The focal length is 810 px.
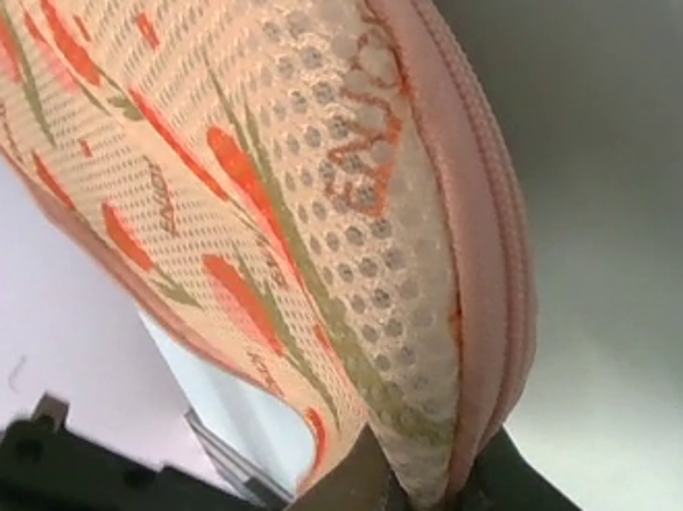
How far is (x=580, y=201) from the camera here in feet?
0.46

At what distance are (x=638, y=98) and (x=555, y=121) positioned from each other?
2.0cm

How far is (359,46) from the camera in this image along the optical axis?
9.6 cm

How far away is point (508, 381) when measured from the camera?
0.10 meters

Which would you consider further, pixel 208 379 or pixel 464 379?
pixel 208 379

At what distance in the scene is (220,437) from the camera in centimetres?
71.9

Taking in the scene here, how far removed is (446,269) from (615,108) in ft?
0.15

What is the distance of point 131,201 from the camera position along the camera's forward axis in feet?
0.68

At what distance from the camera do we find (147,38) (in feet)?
0.48

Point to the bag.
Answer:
(191, 121)

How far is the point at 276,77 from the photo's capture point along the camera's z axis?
0.10m

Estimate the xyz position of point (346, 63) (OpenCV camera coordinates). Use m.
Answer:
(0.001, -0.022, 0.096)

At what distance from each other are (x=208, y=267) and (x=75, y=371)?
0.67 metres

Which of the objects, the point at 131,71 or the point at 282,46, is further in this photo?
the point at 131,71

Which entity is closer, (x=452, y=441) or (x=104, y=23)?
(x=452, y=441)

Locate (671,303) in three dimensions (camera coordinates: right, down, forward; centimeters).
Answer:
(5.5, 0.8, 12.9)

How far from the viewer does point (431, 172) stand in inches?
3.78

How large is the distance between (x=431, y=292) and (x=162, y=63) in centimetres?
7.6
